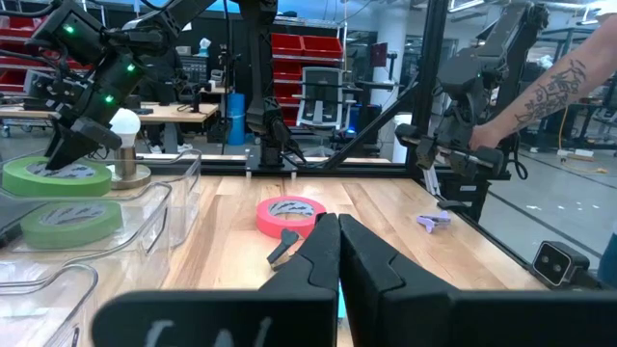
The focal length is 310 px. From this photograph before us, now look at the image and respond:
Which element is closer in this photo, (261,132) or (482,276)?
(482,276)

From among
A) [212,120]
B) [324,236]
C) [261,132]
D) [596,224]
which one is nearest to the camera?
[324,236]

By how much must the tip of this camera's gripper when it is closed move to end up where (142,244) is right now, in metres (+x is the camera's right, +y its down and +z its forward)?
(-0.175, 0.047, 0.192)

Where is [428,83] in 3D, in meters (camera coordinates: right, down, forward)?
(0.277, -0.219, 0.733)

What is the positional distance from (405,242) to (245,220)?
0.869ft

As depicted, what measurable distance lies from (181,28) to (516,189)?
11.610ft

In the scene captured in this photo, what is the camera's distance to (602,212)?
8.952 ft

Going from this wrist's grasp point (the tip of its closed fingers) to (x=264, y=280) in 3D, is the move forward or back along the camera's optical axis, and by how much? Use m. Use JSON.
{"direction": "forward", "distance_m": 0.276}

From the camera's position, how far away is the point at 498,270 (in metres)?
0.436

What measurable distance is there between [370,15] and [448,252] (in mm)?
4117

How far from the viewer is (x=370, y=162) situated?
0.850 meters

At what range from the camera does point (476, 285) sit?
0.400 m

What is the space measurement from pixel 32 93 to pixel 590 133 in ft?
18.557

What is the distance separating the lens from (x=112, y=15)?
3.483 meters

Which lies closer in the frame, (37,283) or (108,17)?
(37,283)

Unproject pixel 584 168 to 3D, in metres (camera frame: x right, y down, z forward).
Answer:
(3.464, -0.101, 3.907)

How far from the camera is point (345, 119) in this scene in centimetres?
352.7

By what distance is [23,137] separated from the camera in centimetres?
342.1

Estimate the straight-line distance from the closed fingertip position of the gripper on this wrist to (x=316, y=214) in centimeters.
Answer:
41.1

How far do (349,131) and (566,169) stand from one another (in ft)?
9.250

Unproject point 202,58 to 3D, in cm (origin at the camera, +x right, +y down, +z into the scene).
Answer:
(-122.7, -133.7, 352.2)

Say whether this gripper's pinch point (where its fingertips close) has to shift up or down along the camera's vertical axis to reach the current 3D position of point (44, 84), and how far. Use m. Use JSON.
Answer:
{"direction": "up", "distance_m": 0.143}

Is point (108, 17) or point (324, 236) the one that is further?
point (108, 17)

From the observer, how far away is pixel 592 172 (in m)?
3.756

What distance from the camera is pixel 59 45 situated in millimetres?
427

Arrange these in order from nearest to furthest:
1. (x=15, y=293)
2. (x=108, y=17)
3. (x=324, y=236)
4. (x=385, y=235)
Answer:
(x=324, y=236) → (x=15, y=293) → (x=385, y=235) → (x=108, y=17)

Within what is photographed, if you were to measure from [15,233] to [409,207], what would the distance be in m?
0.648
